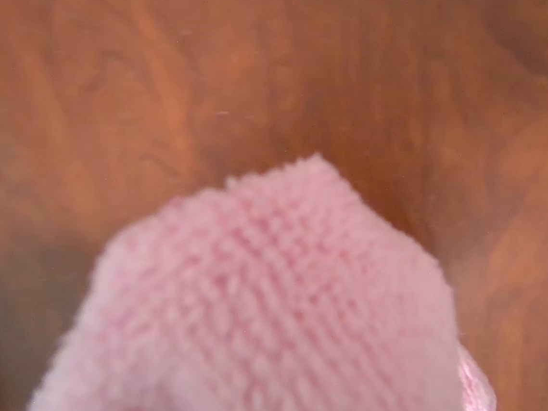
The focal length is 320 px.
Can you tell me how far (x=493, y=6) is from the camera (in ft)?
0.369

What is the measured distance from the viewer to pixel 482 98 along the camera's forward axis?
12.1 cm

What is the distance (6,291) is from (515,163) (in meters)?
0.283

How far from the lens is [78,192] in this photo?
0.592 ft

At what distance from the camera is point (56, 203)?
0.186 m

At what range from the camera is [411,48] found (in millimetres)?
123

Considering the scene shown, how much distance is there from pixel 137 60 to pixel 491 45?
0.472 ft

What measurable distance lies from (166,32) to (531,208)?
16.9 cm

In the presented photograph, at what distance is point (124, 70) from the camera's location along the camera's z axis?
155mm

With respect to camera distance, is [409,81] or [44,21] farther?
[44,21]

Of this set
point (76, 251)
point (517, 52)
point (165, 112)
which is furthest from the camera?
point (76, 251)

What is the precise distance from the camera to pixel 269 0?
13.2 cm

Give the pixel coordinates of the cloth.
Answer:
[261,343]

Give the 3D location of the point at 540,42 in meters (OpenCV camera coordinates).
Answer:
(0.098, -0.056, 0.111)

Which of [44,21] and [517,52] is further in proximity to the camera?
[44,21]

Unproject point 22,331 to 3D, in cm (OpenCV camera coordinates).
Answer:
(-15.8, 7.6, 22.2)

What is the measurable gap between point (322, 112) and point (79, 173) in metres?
0.126

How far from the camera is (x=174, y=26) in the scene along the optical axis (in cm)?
14.4
